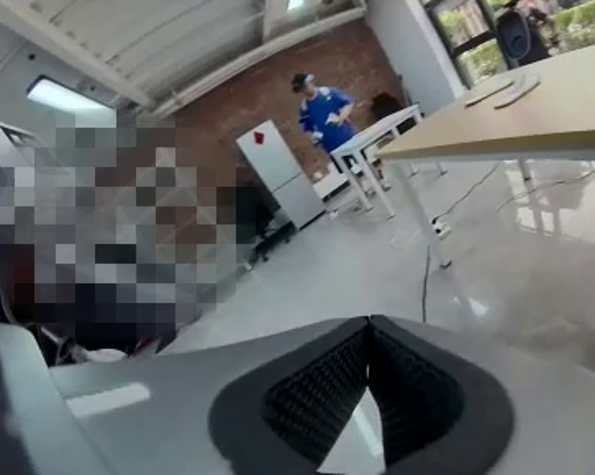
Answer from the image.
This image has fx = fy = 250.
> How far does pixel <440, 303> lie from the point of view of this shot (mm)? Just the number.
994
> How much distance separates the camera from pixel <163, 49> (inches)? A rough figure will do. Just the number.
91
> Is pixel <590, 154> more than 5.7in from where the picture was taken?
yes
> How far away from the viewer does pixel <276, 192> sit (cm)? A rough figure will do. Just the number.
320
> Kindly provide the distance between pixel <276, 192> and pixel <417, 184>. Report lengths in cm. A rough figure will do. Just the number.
177
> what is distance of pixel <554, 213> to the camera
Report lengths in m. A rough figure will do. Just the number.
0.78
